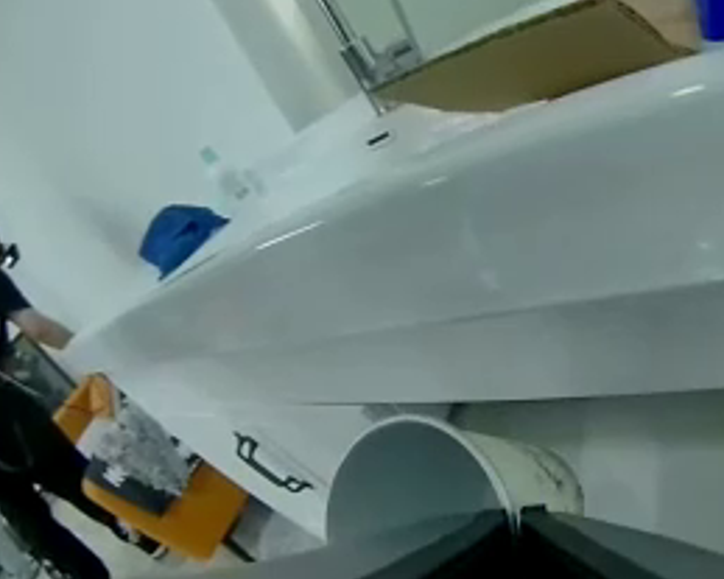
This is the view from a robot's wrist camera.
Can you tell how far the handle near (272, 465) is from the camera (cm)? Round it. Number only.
58
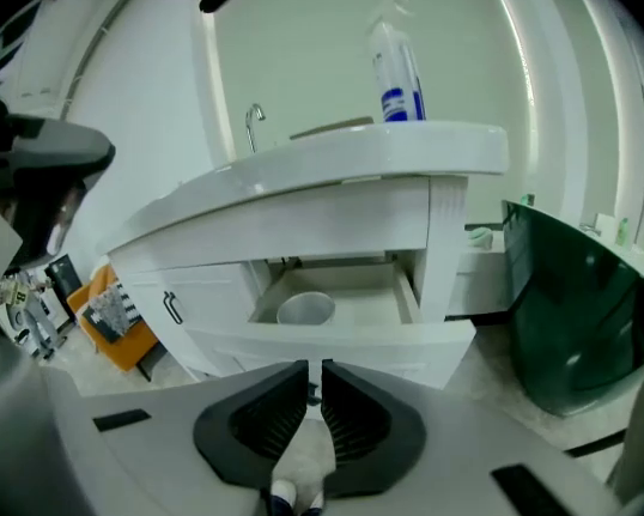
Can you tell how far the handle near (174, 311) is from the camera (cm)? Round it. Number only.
41
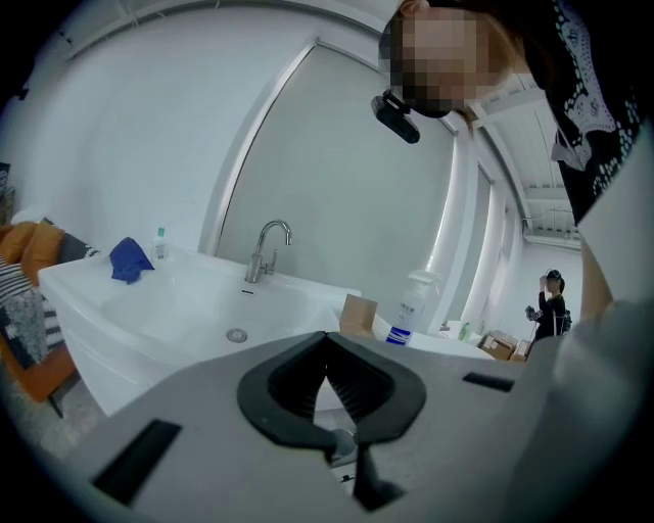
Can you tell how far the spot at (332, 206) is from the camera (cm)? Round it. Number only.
87
